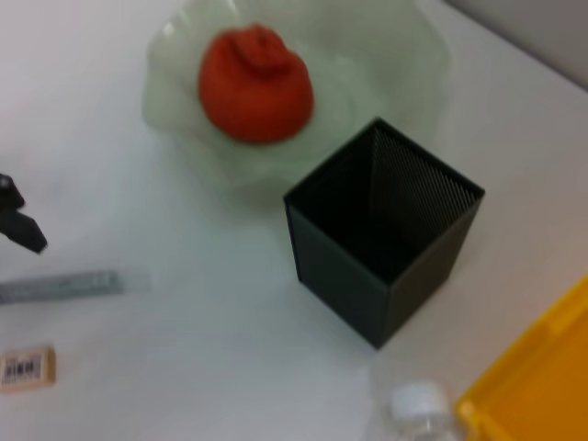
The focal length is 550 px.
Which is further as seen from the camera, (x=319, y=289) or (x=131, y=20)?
(x=131, y=20)

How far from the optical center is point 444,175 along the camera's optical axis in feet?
0.944

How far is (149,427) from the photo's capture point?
33.0 cm

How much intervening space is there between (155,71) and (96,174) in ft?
0.297

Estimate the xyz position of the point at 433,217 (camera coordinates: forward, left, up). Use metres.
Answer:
(0.319, -0.076, 0.002)

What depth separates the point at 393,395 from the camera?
29.9 cm

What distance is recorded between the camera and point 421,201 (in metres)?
0.318

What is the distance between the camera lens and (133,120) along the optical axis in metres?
0.450

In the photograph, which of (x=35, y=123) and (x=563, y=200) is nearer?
(x=563, y=200)

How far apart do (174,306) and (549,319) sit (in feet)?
0.759

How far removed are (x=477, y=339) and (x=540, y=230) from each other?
92 mm

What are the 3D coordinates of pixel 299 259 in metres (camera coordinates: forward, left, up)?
(0.333, 0.001, -0.023)

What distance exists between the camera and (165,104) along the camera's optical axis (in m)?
0.394

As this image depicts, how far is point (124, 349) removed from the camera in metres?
0.355

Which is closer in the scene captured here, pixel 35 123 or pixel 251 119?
pixel 251 119

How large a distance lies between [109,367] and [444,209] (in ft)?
0.737

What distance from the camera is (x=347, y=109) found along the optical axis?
0.438 meters

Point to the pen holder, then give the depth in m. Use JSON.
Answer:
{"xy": [382, 239], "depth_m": 0.376}
